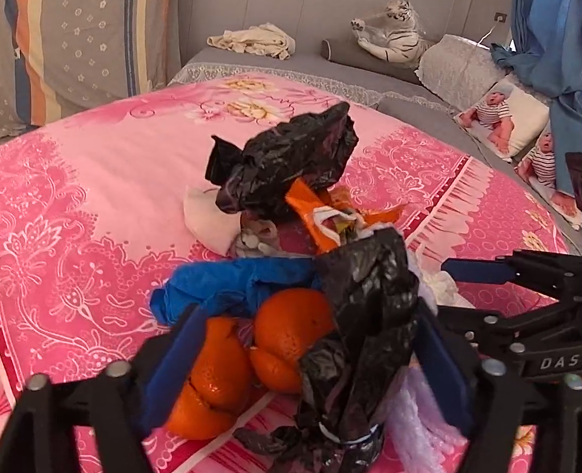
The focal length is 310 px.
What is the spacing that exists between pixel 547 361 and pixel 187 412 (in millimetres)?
159

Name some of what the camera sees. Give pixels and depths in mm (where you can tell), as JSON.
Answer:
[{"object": "tied black bag", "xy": [356, 336], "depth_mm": 88}, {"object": "pink bed cover", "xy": [53, 204], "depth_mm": 231}, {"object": "purple foam net", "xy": [412, 417]}, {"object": "orange peel", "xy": [225, 371], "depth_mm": 130}, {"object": "blue rag", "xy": [225, 285], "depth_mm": 168}]

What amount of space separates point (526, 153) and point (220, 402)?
142.7 cm

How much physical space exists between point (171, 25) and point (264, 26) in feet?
1.88

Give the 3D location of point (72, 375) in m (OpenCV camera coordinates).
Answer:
(-0.125, 0.080, 0.132)

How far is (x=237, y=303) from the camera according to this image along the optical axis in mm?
171

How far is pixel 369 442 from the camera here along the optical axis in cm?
9.7

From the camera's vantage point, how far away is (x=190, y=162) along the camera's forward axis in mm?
319

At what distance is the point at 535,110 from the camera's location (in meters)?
0.96

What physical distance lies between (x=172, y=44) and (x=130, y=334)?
1931 mm

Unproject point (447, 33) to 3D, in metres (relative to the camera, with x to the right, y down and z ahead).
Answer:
(1.275, -1.674, 1.923)

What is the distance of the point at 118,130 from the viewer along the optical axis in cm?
35.6

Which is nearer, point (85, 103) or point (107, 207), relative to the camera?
point (107, 207)

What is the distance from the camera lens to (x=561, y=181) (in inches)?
30.59

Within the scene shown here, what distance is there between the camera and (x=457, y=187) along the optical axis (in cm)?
37.5

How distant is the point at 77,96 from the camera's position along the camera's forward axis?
4.870ft

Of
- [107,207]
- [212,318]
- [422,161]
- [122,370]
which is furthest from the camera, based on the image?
[422,161]

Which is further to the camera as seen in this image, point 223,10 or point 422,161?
point 223,10
